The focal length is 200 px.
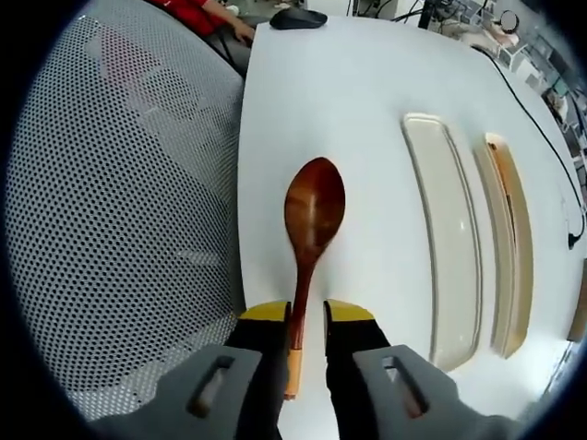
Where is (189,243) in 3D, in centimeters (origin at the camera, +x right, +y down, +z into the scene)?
(-7.4, 1.7, 12.5)

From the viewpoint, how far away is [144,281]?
0.292 ft

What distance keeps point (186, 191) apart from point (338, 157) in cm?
11.9

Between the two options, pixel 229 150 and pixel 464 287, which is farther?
pixel 229 150

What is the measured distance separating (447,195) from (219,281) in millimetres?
201

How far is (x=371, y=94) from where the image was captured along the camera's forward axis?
0.157m

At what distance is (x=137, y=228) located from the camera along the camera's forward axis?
9.1 cm

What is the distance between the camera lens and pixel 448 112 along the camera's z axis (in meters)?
0.143

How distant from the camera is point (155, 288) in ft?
0.314

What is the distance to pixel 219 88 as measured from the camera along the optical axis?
0.510ft

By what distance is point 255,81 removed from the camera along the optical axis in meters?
0.180

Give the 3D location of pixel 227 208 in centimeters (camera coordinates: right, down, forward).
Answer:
(-5.7, -1.0, 16.1)

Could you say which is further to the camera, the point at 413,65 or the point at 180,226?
the point at 413,65

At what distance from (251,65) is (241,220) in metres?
0.205

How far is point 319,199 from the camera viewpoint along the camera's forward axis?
12.7 centimetres

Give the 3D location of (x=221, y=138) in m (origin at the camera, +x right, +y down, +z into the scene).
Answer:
(-0.068, -0.074, 0.160)

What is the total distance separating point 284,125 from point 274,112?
0.021 m

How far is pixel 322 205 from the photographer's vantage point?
0.417 ft

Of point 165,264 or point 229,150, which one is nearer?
point 165,264

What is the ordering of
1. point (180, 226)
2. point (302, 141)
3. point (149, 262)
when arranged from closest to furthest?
point (149, 262) < point (180, 226) < point (302, 141)

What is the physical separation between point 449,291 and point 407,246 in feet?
0.186

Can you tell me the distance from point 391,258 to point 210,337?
0.487ft

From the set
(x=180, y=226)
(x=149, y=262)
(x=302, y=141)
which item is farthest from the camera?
(x=302, y=141)
